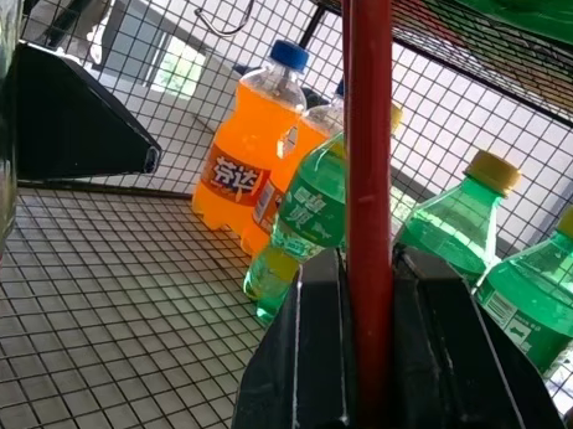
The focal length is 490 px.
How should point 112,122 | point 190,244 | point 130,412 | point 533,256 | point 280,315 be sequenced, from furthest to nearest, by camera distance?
1. point 190,244
2. point 533,256
3. point 130,412
4. point 112,122
5. point 280,315

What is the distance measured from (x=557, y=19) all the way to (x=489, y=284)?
7.22 inches

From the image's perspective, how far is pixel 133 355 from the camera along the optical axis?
23.8 centimetres

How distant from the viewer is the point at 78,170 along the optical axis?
11.6 centimetres

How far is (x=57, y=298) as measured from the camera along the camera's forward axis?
25.1 centimetres

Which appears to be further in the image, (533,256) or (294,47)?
(294,47)

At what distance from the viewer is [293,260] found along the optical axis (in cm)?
29.2

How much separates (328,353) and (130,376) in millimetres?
188

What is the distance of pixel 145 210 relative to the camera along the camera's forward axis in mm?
375

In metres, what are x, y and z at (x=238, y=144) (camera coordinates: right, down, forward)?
(-0.036, -0.053, 0.372)

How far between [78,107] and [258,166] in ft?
0.849

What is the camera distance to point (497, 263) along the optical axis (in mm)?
284

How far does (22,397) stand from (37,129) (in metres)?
0.128

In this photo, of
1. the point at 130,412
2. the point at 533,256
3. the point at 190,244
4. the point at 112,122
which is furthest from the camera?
the point at 190,244

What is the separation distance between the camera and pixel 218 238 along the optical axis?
0.387 m

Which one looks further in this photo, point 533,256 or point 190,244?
point 190,244

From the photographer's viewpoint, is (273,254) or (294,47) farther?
(294,47)

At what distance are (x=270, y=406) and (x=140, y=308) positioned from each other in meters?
0.228

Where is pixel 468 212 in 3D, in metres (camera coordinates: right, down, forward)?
(0.105, -0.001, 0.277)

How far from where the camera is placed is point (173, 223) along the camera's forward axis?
0.373 metres

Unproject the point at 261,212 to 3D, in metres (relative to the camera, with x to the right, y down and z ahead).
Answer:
(-0.018, -0.001, 0.354)

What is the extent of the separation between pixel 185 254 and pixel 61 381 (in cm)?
14.4

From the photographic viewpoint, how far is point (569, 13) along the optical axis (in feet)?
0.360
